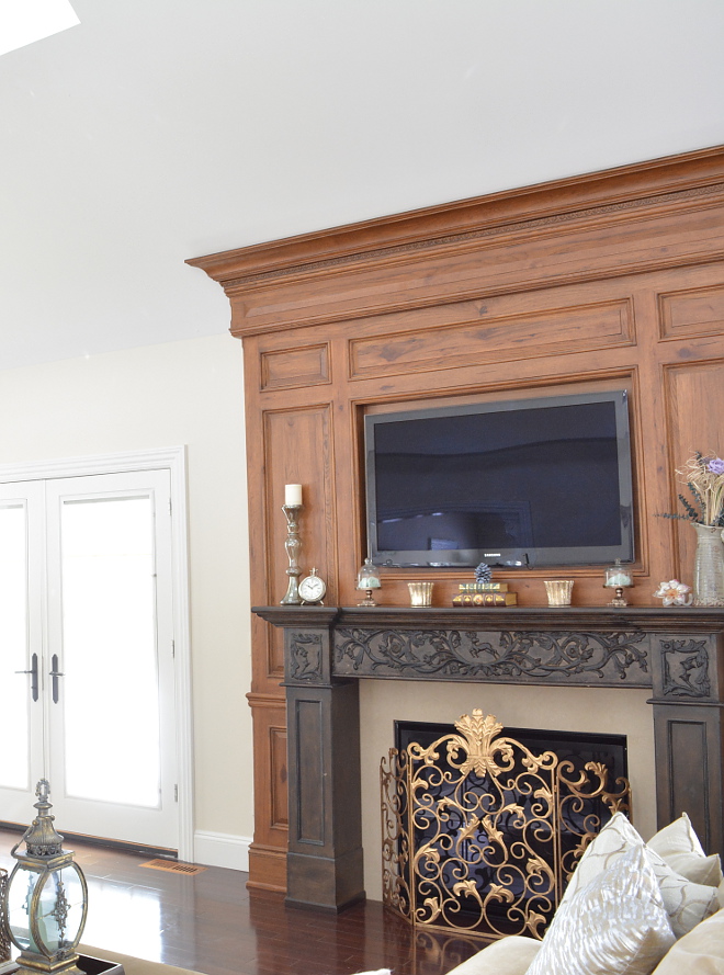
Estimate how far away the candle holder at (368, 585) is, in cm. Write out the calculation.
Edge pixels: (369, 558), (365, 606)
Actual size ≈ 21.2 cm
Size in pixels = √((369 − 365)² + (606 − 558)²) = 48 px
Focal length ≈ 910 px
Depth = focal length × actual size / size in pixels = 910 × 21.2 / 48 = 401.9 cm
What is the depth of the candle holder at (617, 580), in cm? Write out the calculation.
Edge pixels: (619, 559), (614, 607)
Actual size ≈ 18.4 cm
Size in pixels = √((619 − 614)² + (607 − 559)²) = 48 px
Depth = focal length × actual size / size in pixels = 910 × 18.4 / 48 = 348.8 cm
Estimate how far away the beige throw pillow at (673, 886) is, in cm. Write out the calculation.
Edge pixels: (587, 847), (692, 928)
Actual size ≈ 27.5 cm
Size in pixels = √((692 − 587)² + (928 − 847)²) = 133 px
Depth = focal length × actual size / size in pixels = 910 × 27.5 / 133 = 188.2 cm
